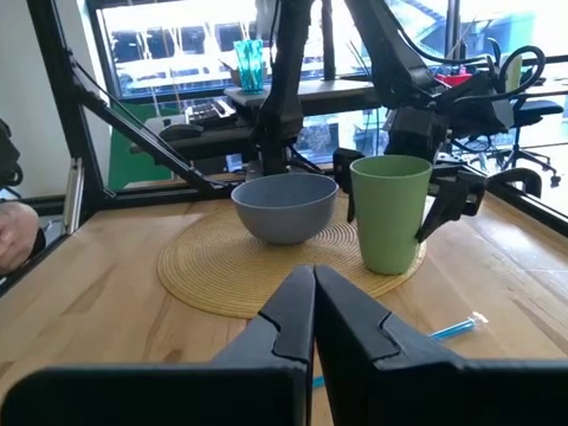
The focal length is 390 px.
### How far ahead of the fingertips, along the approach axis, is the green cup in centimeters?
27.5

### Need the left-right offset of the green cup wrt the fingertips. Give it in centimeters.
right by 10.2

